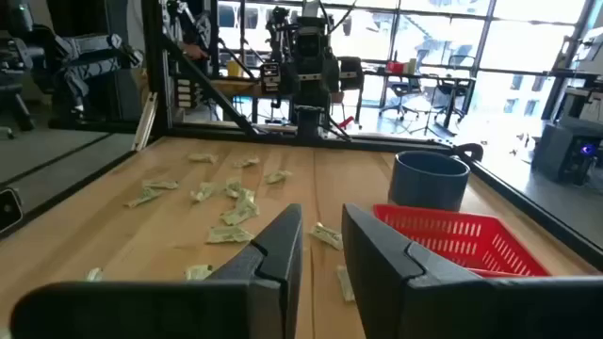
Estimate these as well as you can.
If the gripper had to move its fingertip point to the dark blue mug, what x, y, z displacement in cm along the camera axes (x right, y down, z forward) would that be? (16.5, -0.6, 30.3)
